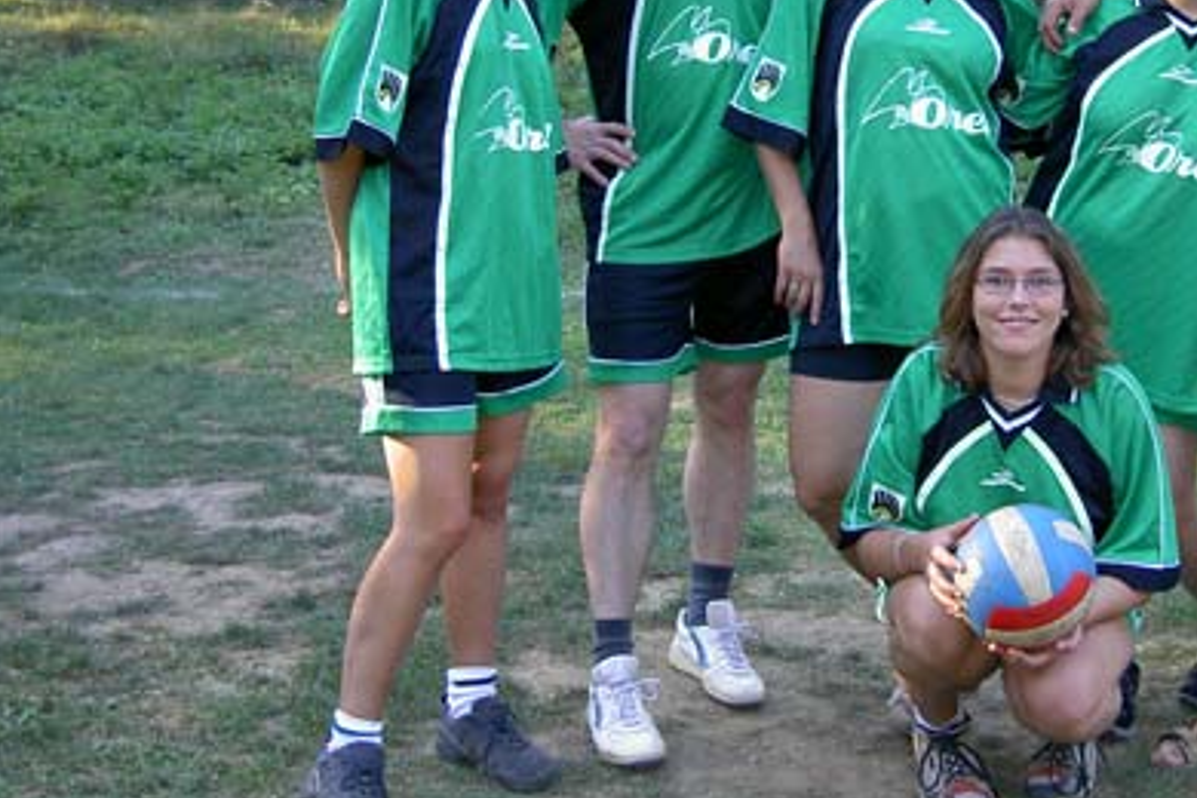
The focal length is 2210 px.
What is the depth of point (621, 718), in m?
3.857
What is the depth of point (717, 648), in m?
4.098
